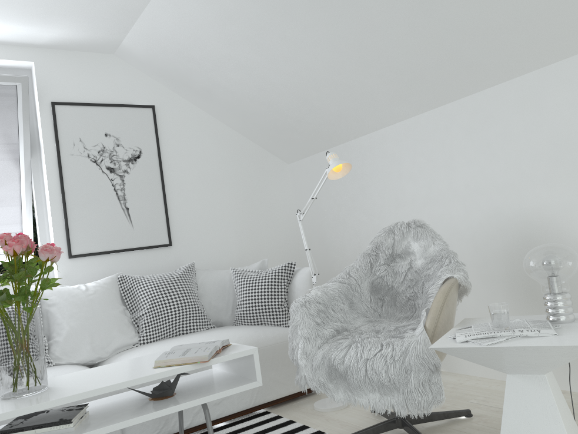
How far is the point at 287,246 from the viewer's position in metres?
4.45

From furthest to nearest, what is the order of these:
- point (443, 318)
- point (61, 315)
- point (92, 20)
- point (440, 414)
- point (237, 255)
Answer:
1. point (237, 255)
2. point (92, 20)
3. point (61, 315)
4. point (440, 414)
5. point (443, 318)

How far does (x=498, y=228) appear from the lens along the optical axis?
113 inches

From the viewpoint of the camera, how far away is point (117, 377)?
6.52 feet

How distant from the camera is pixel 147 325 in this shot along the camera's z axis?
3126 millimetres

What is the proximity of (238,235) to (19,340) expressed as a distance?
241cm

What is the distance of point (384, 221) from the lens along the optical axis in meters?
3.63

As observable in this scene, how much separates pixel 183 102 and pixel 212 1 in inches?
49.1

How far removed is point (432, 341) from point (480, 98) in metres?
1.53

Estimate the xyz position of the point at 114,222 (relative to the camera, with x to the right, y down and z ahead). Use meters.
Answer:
(-1.23, 0.04, 3.69)

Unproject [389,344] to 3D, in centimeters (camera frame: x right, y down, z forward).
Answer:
(41, 51, 210)

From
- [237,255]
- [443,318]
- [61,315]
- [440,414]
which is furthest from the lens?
[237,255]

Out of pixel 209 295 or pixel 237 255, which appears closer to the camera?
pixel 209 295

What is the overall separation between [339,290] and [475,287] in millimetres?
956

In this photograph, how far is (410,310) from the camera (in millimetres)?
2556

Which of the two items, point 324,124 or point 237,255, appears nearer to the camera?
point 324,124

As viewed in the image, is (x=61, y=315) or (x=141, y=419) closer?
(x=141, y=419)

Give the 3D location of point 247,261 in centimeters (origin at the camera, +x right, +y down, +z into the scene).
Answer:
(-34, 36, 423)

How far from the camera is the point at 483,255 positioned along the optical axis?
9.77ft

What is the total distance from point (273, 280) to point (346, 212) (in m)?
0.94

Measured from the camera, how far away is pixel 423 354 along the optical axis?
6.54 ft

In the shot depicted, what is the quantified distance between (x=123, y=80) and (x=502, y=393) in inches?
127

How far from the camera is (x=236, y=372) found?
7.70ft
